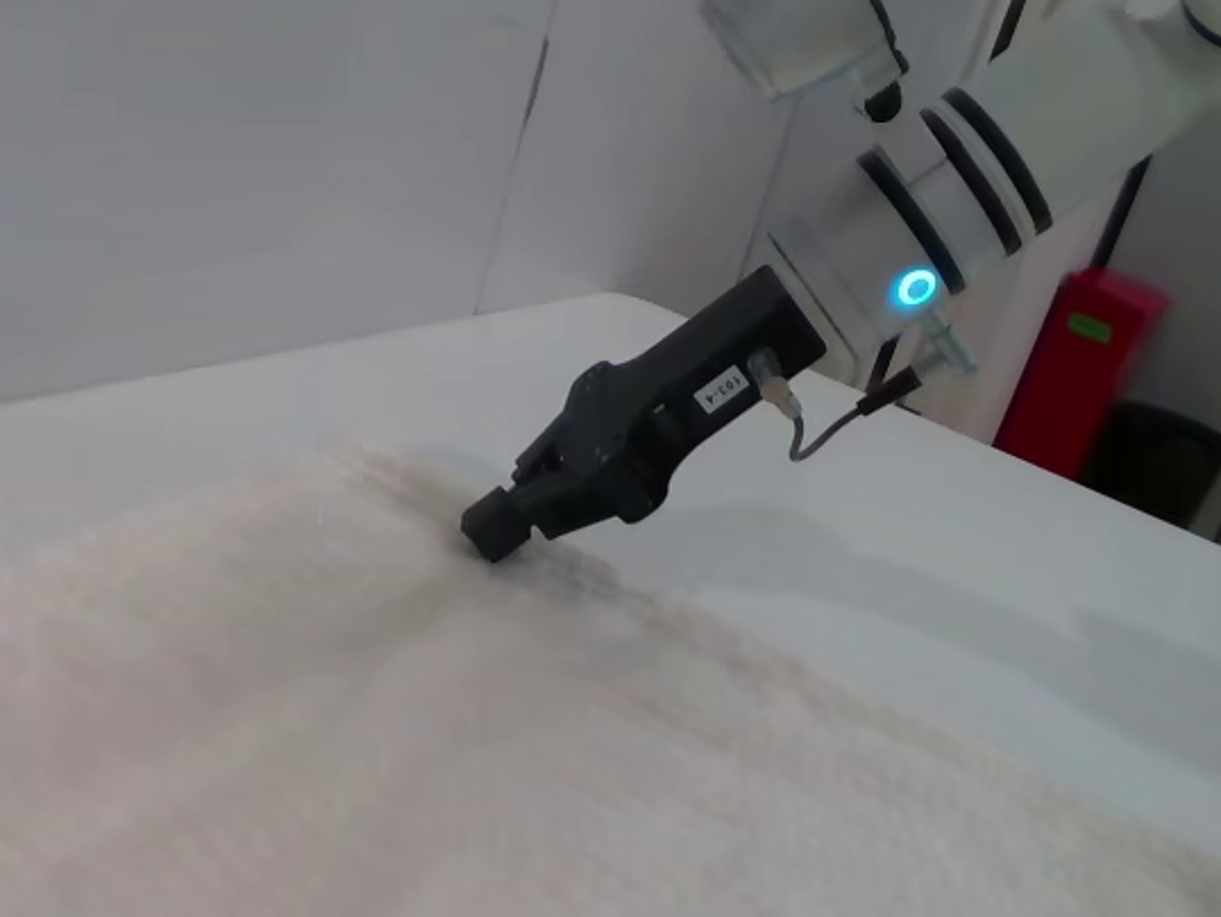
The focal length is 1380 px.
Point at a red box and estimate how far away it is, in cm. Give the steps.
Pixel: (1106, 314)
Edge pixels: (1035, 348), (1120, 391)
Span in the image = √((1120 - 1035)² + (391 - 348)²) = 95 px
Real span ≈ 17.4 cm
Depth = focal length · real span / span in the image = 1380 · 17.4 / 95 = 252.8 cm
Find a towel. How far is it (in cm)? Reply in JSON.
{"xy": [321, 754], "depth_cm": 37.9}
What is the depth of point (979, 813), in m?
0.453
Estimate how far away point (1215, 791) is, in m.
0.519
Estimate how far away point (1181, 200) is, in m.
2.624
